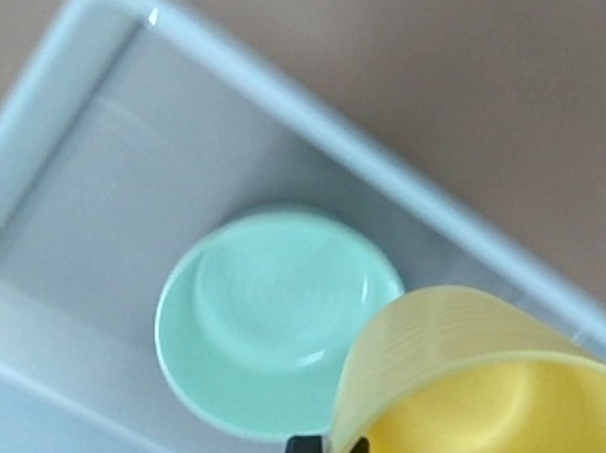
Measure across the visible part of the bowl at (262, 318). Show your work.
Real size ≈ 11.9 cm
Edges: (209, 423), (323, 216)
Size in the image = √((323 - 209)² + (423 - 216)²) = 236 px
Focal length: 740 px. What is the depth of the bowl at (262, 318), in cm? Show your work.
Depth = focal length × real size / size in the image = 740 × 11.9 / 236 = 37.3 cm
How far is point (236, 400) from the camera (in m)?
0.386
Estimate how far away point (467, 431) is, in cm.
22.1
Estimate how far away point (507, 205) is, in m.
0.399
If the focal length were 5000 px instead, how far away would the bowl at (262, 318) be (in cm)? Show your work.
Depth = focal length × real size / size in the image = 5000 × 11.9 / 236 = 252.1 cm
